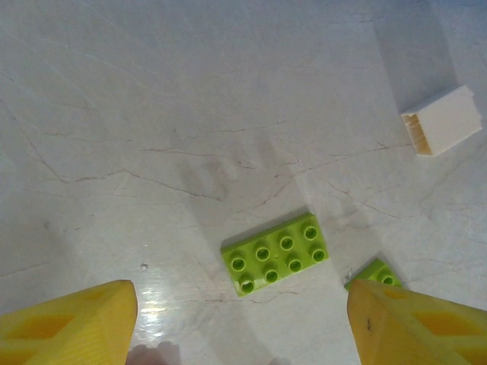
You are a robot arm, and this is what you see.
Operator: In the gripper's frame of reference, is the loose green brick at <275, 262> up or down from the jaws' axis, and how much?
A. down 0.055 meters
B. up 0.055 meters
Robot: A
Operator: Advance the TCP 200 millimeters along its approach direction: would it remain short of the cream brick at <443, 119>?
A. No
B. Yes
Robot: A
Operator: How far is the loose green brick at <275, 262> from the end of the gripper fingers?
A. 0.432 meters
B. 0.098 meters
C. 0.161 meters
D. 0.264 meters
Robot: B
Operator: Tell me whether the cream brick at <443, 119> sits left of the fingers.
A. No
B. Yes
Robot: A
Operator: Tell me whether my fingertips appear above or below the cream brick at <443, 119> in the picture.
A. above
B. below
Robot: B
